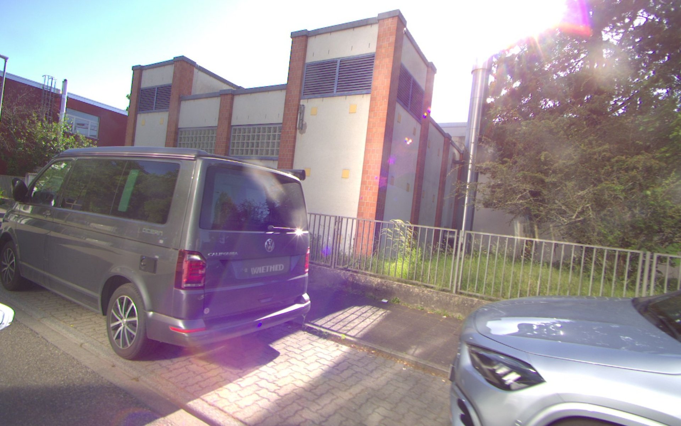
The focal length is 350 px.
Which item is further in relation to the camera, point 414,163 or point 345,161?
point 414,163

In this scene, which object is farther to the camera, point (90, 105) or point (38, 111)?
point (90, 105)

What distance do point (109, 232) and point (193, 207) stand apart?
3.58ft

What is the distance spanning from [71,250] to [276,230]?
7.33 feet

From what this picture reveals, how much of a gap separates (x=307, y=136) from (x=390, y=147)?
242 centimetres

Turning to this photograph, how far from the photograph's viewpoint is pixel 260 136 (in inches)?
417

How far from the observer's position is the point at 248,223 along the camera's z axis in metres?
3.21

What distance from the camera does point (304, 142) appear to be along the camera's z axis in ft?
31.7

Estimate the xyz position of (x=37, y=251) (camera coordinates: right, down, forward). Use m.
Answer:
(-3.69, 0.34, 4.24)

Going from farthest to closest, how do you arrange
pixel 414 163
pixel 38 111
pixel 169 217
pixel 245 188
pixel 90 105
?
pixel 90 105 → pixel 38 111 → pixel 414 163 → pixel 245 188 → pixel 169 217

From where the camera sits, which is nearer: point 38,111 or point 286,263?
point 286,263

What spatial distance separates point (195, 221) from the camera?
2.91 meters

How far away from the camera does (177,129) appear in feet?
41.6

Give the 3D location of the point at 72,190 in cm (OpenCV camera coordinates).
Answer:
(-300, -34, 388)

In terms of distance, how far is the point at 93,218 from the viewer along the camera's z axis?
141 inches

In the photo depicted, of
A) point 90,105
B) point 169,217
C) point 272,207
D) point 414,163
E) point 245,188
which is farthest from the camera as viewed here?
point 90,105

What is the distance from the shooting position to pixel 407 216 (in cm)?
1051

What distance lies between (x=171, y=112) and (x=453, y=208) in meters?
11.9

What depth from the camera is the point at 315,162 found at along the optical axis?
9.50 metres

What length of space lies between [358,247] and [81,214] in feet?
18.5

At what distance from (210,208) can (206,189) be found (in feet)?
0.81

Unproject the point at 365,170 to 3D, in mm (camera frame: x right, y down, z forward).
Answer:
(577, -1233, 8562)

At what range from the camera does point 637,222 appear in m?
6.92
